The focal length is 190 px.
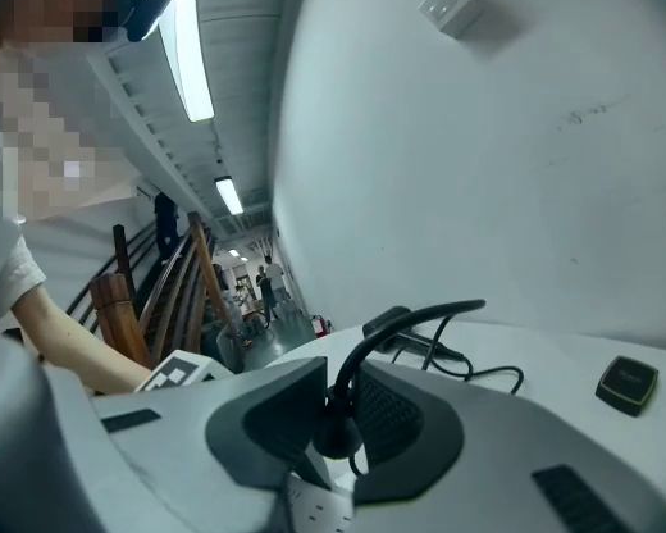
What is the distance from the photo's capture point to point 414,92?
0.999 ft

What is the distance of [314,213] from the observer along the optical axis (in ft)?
3.932

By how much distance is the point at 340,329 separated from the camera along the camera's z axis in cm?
154.6

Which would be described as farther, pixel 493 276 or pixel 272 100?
pixel 272 100

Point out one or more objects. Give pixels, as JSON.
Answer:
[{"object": "strip", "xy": [316, 511]}, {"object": "black plug", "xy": [336, 432]}, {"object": "black cord", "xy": [437, 313]}]

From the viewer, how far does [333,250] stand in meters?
1.094

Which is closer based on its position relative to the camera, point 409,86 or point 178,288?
point 409,86

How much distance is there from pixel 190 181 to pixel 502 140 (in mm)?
2885

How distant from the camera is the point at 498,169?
0.766 ft

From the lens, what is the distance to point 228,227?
3459 millimetres

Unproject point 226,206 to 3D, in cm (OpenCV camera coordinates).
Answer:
(-189.3, -103.9, 308.8)

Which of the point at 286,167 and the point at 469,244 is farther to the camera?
the point at 286,167

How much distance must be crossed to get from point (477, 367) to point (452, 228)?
26.9cm

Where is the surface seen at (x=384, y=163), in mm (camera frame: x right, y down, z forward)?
(142, -283, 481)

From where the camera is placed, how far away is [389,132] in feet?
1.374

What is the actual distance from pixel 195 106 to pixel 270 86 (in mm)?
707

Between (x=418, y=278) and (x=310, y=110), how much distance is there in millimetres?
881

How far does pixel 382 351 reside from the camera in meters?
0.401
